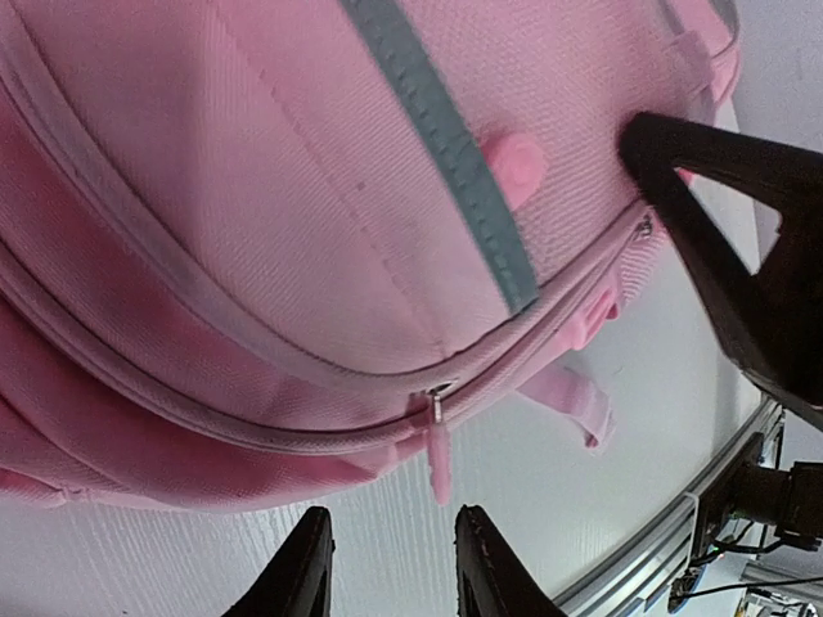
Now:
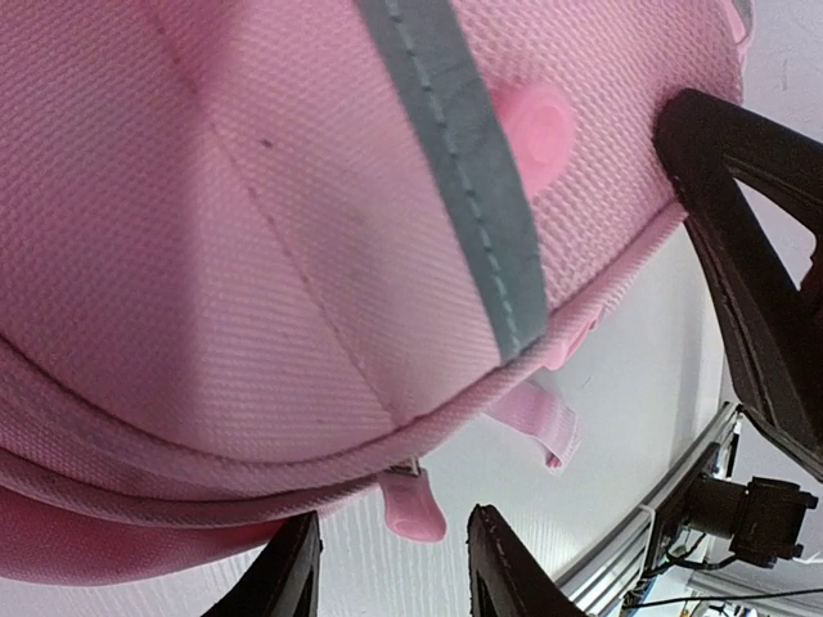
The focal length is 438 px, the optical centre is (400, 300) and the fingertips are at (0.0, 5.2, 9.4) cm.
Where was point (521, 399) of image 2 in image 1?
[558, 383]
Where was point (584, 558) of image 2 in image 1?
[628, 543]
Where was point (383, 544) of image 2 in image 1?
[432, 515]
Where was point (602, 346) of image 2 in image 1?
[631, 336]
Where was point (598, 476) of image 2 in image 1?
[638, 460]
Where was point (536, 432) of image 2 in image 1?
[572, 411]
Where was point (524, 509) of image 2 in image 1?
[566, 488]
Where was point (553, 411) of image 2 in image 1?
[587, 393]
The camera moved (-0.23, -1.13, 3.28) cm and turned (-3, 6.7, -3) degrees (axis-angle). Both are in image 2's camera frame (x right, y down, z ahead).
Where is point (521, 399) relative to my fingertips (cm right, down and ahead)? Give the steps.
In image 1: (558, 383)
Lens distortion: small
With the camera's turn undone = (558, 383) rotated by (3, -6.7, 3) degrees = (497, 364)
Disparity in y = 364 - 399 = -35 px
Pixels from centre = 364 - 300 = 64 px
Depth = (focal length * move down - pixels from centre * move ahead) / disparity = (438 * (-1.13) - 64 * 3.28) / (-35) = (-494.94 - 209.92) / (-35) = -704.86 / (-35) = 20.1 cm
Right of the camera ~ 5.8 cm
Down from the camera ~ 4.7 cm
Offset = (right, down, depth) - fingertips = (5.8, 4.7, 20.1) - (0.0, 5.2, 9.4) = (5.8, -0.5, 10.7) cm
Between the fingers? no
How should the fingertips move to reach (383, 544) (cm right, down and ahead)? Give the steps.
In image 1: (432, 515)
Lens distortion: too large to triangulate
Depth by eye ~ 16.4 cm
Right of the camera ~ -0.7 cm
Down from the camera ~ 10.2 cm
Offset = (right, down, depth) - fingertips = (-0.7, 10.2, 16.4) - (0.0, 5.2, 9.4) = (-0.7, 5.0, 7.0) cm
Between the fingers? no
